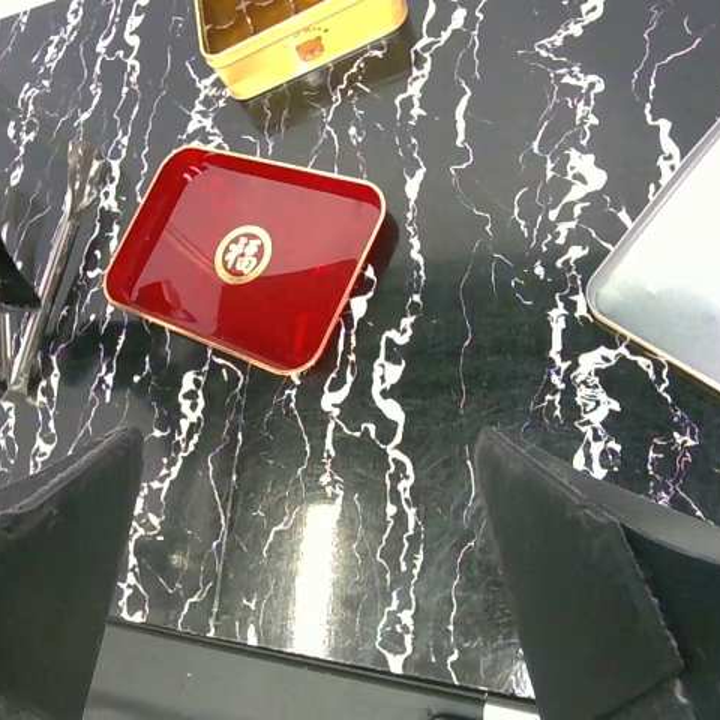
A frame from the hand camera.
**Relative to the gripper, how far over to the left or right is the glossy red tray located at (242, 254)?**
Left by 5.9 cm

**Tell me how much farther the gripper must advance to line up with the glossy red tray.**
32.4 cm

